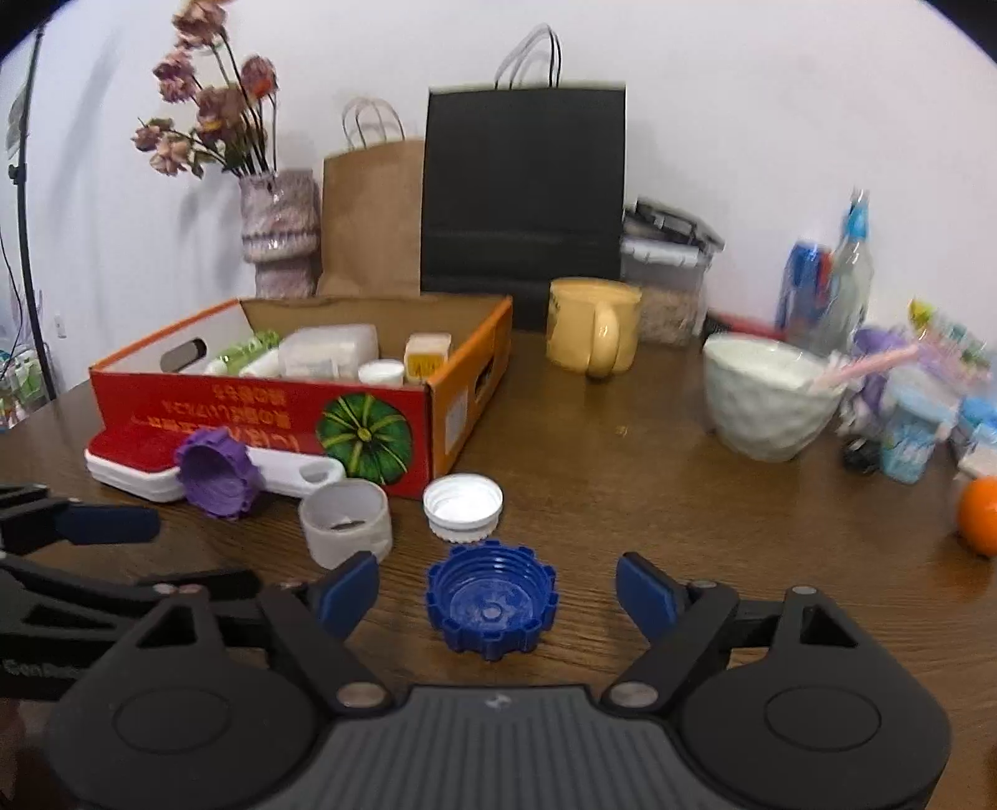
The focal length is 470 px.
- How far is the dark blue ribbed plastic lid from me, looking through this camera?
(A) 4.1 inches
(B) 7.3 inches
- (B)
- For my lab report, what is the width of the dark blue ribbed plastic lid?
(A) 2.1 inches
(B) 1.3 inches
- (A)
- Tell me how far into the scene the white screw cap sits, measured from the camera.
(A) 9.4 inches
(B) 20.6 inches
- (A)
